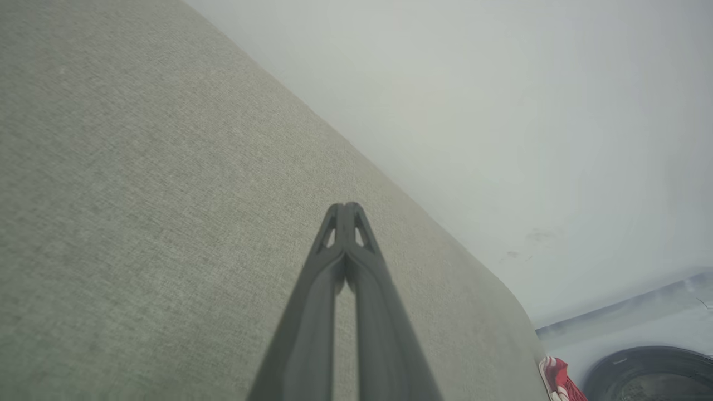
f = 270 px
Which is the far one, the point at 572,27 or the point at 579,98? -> The point at 579,98
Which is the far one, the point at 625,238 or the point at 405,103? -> The point at 625,238
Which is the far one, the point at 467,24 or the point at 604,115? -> The point at 604,115
